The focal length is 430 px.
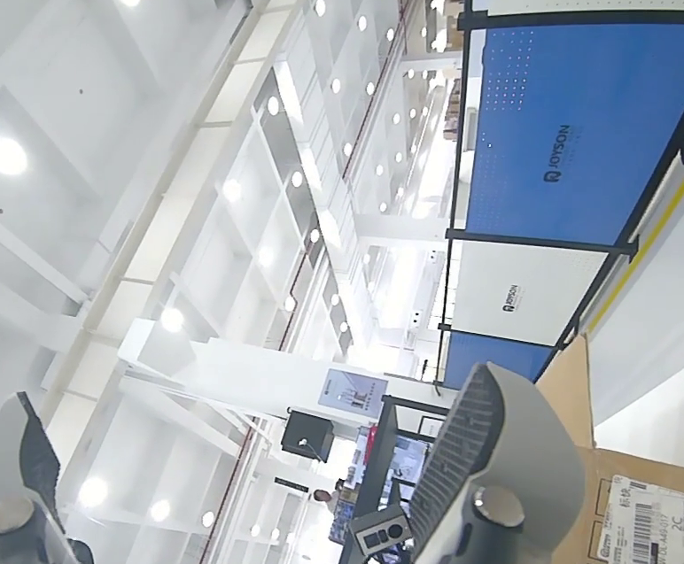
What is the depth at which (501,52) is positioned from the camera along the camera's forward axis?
236.3 centimetres

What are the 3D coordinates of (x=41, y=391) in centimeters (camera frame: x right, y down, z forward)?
(-321.3, 117.7, 399.6)

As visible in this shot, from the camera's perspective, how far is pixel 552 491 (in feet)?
0.26

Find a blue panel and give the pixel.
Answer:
(585, 148)

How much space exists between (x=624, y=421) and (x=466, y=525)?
0.93 m

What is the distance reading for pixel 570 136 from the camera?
265.5 cm

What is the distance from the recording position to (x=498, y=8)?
86.37 inches

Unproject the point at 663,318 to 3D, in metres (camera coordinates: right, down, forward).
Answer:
(1.674, 0.208, 2.479)

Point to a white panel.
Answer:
(523, 293)

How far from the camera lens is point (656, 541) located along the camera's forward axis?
36.6cm

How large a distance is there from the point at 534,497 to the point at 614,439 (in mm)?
946

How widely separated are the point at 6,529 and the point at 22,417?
3.4cm

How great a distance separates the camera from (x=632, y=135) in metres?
2.56

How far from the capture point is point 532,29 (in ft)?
7.34

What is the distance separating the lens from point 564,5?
2.12m
